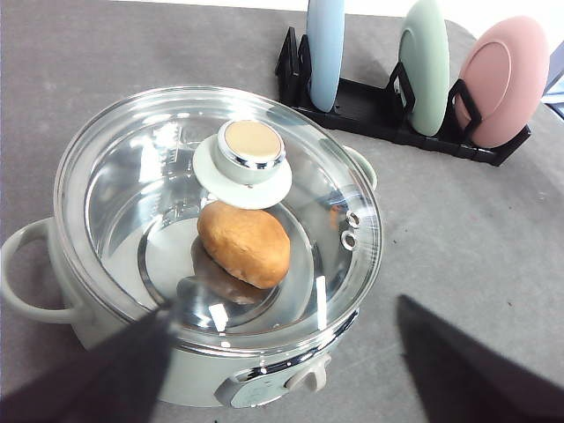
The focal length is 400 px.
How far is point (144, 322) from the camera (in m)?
0.11
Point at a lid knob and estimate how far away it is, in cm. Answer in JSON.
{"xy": [251, 150], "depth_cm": 25.9}
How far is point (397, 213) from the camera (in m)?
0.56
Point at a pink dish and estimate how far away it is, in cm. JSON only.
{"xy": [502, 81], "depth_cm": 59.1}
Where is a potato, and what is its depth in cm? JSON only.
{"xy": [245, 244], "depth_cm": 33.5}
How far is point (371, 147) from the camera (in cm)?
63.5
